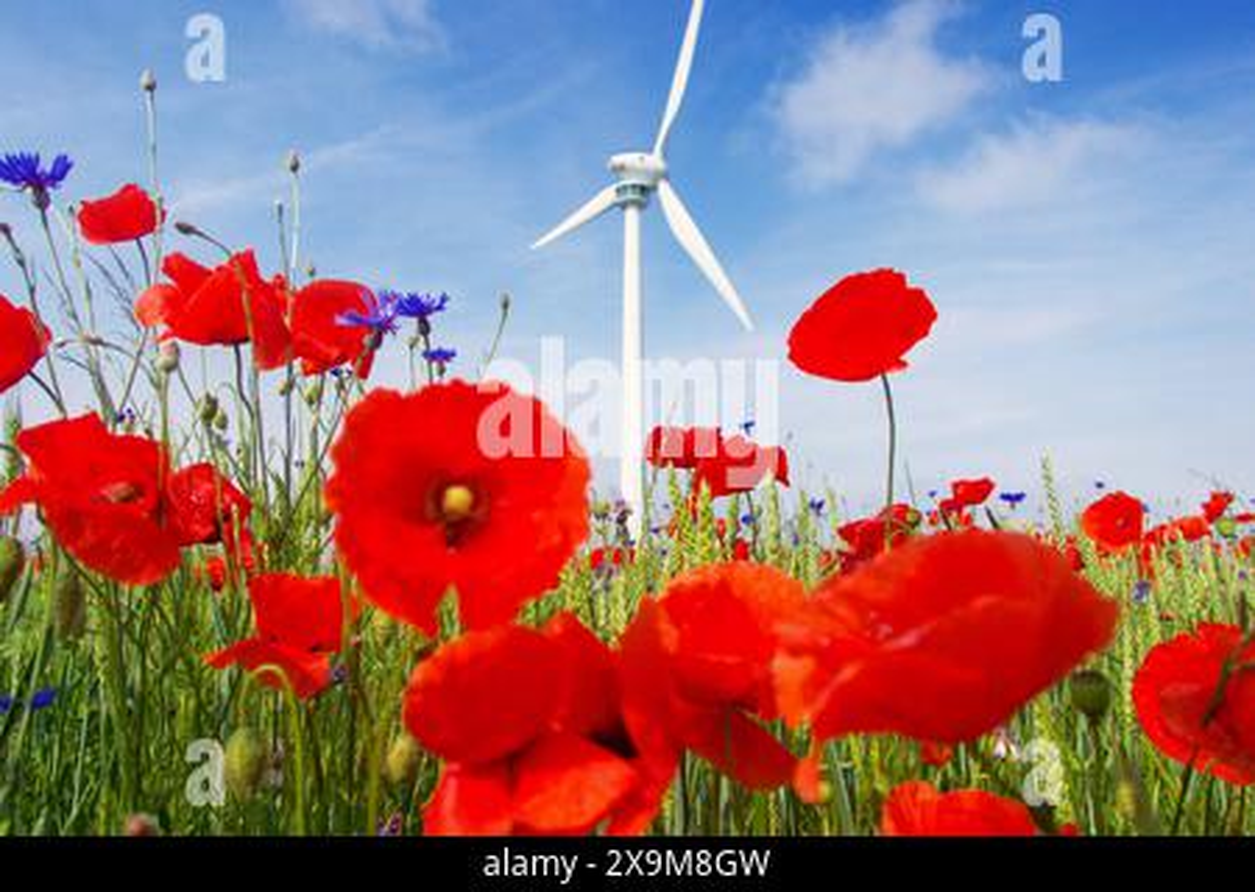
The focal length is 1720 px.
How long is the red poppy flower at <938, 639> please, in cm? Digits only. 7.0
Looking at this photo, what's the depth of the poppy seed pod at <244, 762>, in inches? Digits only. 18.5
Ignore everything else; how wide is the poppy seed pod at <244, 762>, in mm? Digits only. 12
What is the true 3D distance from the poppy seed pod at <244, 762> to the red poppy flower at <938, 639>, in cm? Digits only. 21.7
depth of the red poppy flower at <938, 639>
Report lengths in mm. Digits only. 339
